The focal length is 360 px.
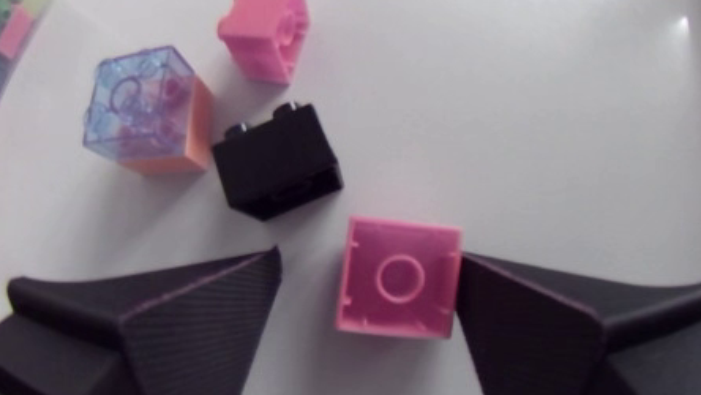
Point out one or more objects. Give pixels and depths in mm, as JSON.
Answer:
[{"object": "pink brick", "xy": [401, 274], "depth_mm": 96}, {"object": "black brick", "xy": [280, 158], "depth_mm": 93}]

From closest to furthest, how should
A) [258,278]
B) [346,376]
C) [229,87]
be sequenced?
[258,278] → [346,376] → [229,87]

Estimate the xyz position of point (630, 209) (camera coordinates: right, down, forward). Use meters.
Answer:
(0.117, 0.008, 0.116)

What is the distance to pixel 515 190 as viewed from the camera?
12.0cm

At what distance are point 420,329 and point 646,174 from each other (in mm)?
122

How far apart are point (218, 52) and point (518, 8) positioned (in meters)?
0.136

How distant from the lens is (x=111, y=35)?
14.1cm

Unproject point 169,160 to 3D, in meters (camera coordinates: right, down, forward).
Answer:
(-0.061, -0.011, 0.109)

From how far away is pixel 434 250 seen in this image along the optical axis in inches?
3.79

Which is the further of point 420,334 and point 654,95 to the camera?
point 654,95

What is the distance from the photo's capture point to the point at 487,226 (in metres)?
0.119

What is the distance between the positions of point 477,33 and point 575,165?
0.068 metres

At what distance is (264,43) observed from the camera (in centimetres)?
10.4

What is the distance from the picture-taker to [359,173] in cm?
12.4

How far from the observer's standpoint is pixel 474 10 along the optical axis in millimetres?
135

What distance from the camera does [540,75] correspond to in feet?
0.420

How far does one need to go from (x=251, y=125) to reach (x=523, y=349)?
11.3 cm

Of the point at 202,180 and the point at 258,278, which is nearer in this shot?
the point at 258,278
